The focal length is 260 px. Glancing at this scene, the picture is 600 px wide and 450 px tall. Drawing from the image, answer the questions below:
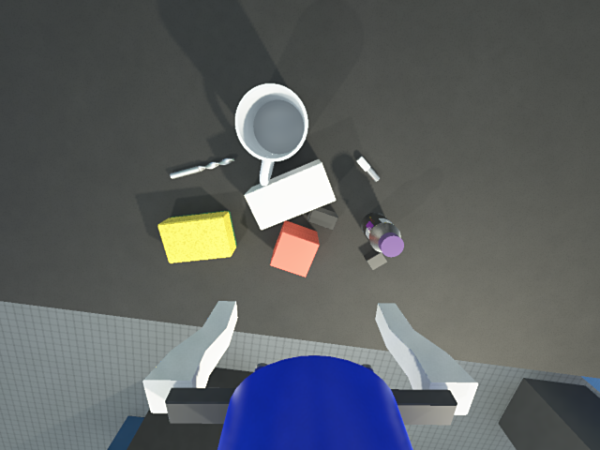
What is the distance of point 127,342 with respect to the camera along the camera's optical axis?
4.743 ft

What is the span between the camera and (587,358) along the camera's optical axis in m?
0.51

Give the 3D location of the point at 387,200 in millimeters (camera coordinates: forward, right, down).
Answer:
(414, 139, -39)

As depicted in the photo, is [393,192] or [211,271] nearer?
[393,192]

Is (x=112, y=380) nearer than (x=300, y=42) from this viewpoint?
No

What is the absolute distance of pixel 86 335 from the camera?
1.43 meters

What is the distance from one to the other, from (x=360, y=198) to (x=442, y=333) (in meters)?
0.31

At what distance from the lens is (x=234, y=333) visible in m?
1.42

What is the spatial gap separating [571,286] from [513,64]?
1.291 ft

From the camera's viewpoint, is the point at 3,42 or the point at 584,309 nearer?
the point at 3,42

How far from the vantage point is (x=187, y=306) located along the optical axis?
47.7 centimetres

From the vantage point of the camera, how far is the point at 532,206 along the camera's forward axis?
41.6 centimetres

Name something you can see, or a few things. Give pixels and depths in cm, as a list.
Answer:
- bottle (382, 234): 35.0 cm
- battery (367, 169): 38.8 cm
- mug (271, 125): 37.5 cm
- cube (294, 248): 37.9 cm
- block (290, 194): 34.7 cm
- sponge (198, 236): 39.1 cm

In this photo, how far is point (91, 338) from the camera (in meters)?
1.44

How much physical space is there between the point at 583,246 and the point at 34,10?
2.892ft

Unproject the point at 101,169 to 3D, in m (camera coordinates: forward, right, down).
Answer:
(0.400, -0.304, -0.085)

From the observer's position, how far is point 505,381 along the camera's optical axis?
152.6 centimetres

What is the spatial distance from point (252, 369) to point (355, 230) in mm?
1404
